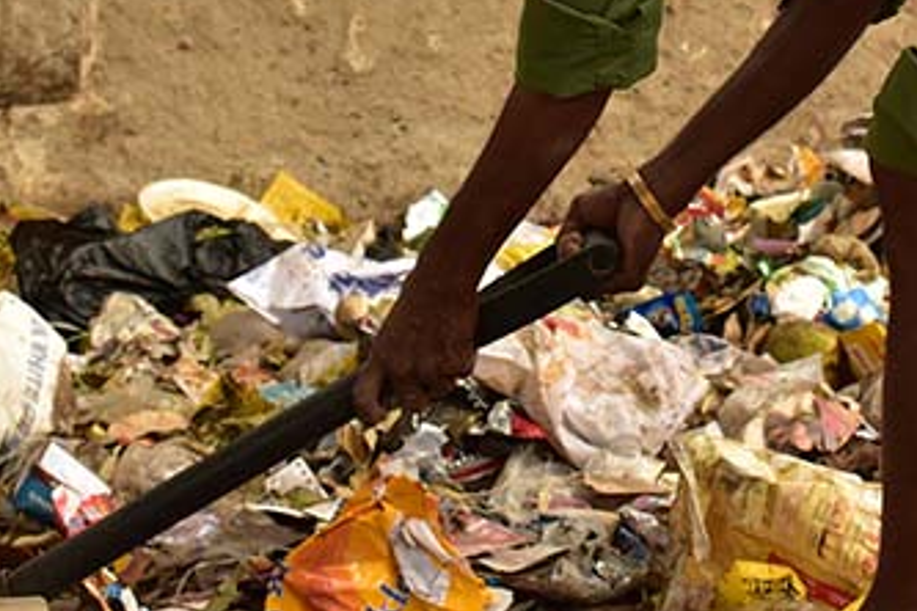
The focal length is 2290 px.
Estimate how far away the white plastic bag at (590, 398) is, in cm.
380.0
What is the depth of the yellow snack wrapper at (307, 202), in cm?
535.2
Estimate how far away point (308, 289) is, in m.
4.570
